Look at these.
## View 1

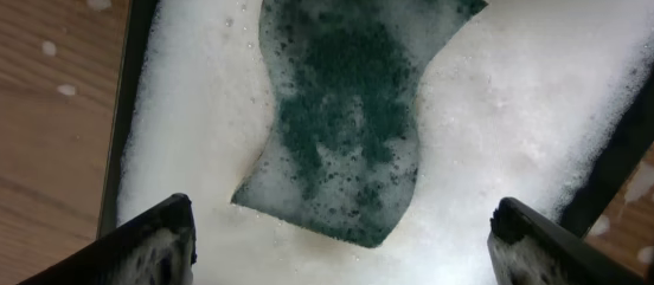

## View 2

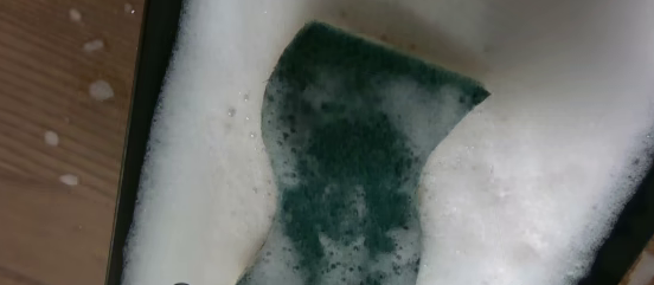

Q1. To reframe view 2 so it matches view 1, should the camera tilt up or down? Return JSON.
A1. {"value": "down"}

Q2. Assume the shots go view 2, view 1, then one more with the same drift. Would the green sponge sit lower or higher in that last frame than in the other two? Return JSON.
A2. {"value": "higher"}

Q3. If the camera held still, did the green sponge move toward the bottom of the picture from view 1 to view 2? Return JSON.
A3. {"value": "yes"}

